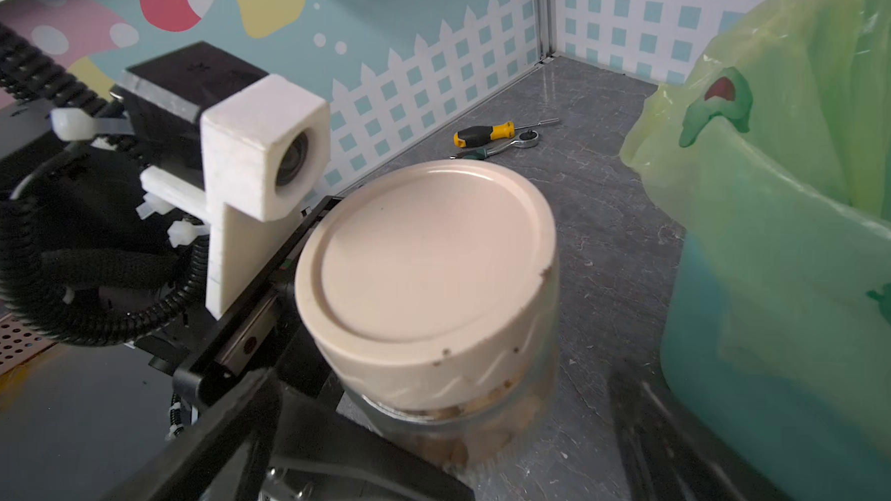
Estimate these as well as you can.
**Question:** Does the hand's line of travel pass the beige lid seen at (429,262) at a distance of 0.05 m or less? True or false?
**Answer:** true

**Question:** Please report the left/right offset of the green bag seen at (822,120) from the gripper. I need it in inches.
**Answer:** Approximately 7.5 in right.

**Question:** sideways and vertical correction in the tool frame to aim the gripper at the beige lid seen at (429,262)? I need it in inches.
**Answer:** Go 0.1 in left and 1.1 in up.

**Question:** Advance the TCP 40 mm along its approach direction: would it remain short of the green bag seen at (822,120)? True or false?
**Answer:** true

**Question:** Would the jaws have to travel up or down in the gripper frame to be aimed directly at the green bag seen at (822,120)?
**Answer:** It's up.

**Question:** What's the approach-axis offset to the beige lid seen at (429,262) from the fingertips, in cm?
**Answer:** 2.1 cm along the approach axis.

